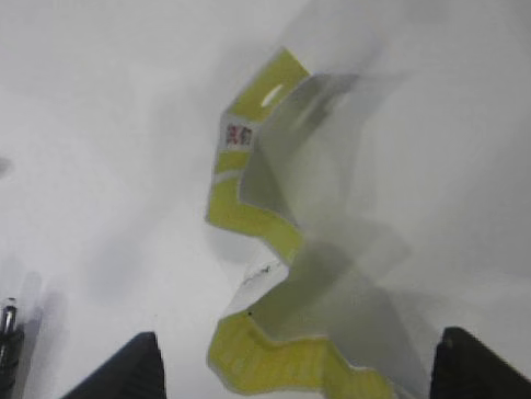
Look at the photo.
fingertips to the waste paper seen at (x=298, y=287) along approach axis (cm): 4.2
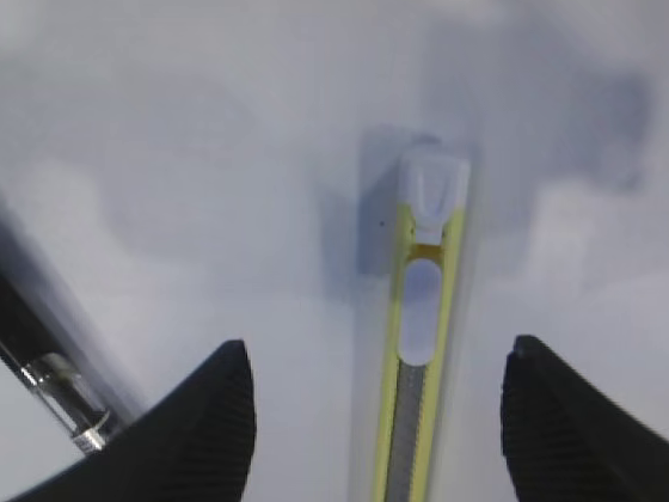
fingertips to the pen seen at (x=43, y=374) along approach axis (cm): 2.6
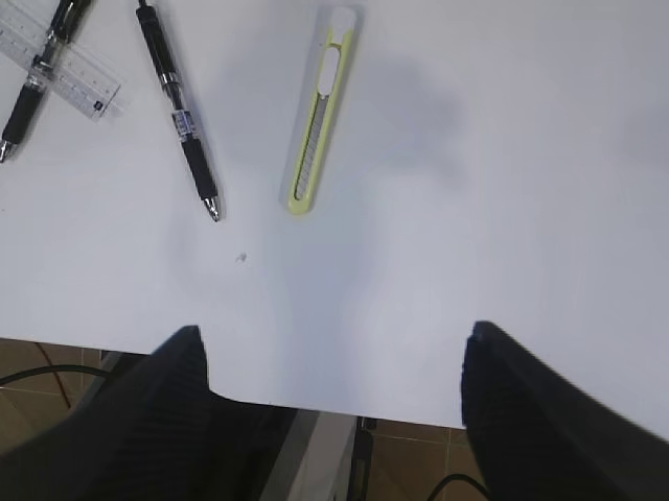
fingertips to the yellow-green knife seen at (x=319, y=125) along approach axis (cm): 21.4
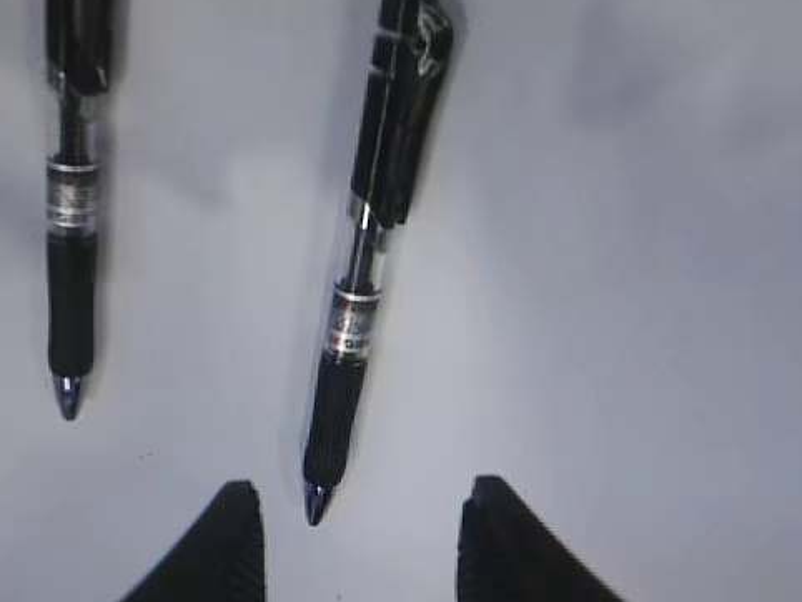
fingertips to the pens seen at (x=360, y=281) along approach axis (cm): 7.7
